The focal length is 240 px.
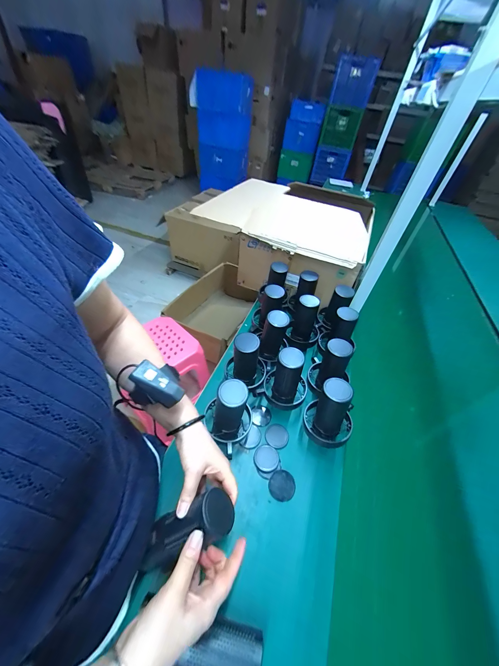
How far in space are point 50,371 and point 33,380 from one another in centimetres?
1.0

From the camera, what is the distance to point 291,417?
56.3 centimetres

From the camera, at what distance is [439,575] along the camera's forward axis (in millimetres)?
477

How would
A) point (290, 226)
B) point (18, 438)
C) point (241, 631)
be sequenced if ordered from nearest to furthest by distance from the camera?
point (18, 438), point (241, 631), point (290, 226)

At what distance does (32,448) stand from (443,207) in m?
2.894

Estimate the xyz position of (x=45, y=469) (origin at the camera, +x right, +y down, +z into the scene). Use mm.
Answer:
(-120, 80, 141)

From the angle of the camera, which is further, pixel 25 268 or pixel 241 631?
pixel 241 631

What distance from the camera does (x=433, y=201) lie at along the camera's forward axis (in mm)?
2133

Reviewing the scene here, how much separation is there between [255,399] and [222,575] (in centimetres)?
33.5

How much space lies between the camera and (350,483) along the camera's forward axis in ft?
2.001

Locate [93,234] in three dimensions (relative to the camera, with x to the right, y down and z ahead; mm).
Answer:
(-149, -94, 229)

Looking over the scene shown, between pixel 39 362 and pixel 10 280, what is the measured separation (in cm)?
5.1

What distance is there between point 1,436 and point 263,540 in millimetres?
441

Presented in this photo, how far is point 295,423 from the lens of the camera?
558 mm

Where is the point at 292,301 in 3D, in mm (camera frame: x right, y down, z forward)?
(147, -106, 812)

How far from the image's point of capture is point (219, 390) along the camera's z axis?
0.409 metres

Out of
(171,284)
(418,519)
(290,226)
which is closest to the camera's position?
(418,519)

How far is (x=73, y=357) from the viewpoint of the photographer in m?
0.167

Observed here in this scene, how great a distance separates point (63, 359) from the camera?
6.33 inches

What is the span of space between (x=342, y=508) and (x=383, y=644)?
201 mm

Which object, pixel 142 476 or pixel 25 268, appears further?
pixel 142 476

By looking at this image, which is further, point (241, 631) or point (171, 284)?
point (171, 284)

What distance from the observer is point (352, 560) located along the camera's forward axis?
520 millimetres
